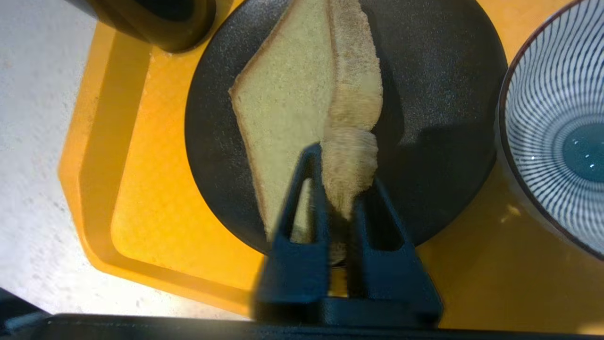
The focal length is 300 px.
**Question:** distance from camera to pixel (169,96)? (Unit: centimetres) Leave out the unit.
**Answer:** 25.4

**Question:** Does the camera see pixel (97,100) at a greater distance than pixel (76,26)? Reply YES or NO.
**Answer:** NO

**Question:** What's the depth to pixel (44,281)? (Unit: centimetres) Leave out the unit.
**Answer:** 26.8

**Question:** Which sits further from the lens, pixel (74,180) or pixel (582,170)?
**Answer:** pixel (74,180)

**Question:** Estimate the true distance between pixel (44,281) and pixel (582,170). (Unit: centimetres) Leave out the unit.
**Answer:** 40.6

